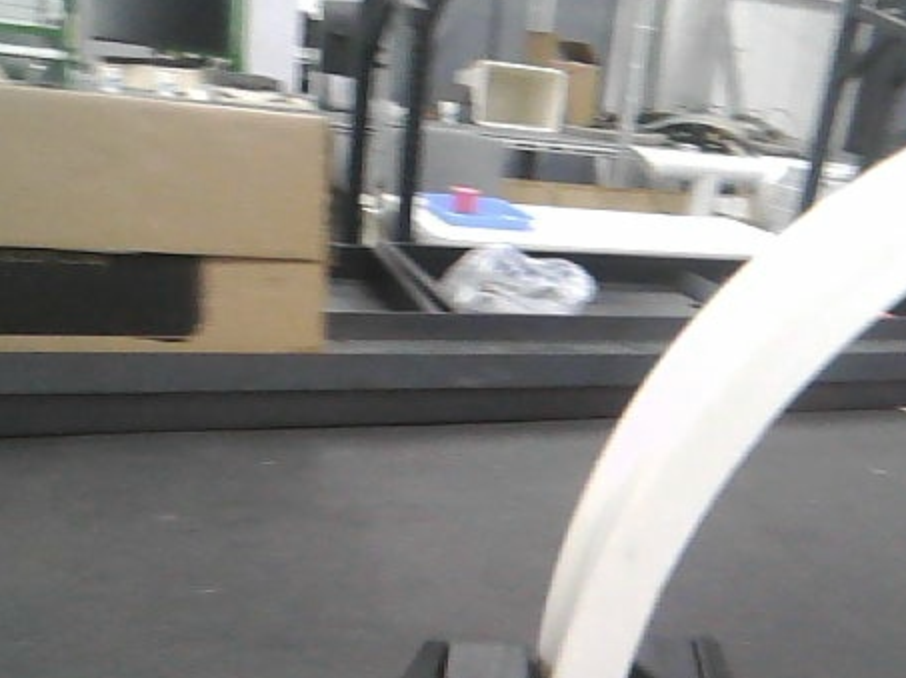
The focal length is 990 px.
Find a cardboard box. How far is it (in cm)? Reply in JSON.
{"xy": [69, 193], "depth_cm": 85.6}
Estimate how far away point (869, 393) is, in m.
1.266
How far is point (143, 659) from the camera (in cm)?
61.6
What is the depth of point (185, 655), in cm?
62.5
